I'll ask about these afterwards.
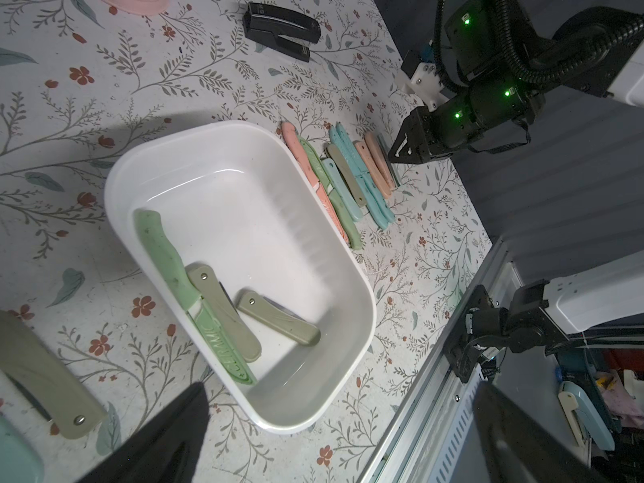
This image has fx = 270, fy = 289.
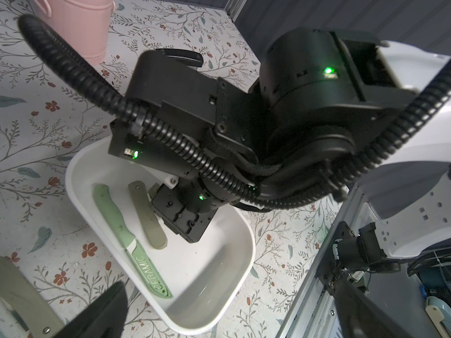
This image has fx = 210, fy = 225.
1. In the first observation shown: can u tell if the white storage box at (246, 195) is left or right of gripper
Left, no doubt.
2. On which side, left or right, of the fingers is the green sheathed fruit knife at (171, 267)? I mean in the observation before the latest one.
left
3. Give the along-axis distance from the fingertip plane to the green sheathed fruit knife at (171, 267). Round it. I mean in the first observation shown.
It's 14 cm.
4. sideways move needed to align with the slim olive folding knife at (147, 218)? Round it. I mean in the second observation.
For the slim olive folding knife at (147, 218): 12 cm left.
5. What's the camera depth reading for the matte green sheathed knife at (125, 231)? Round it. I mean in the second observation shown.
Approximately 28 cm.
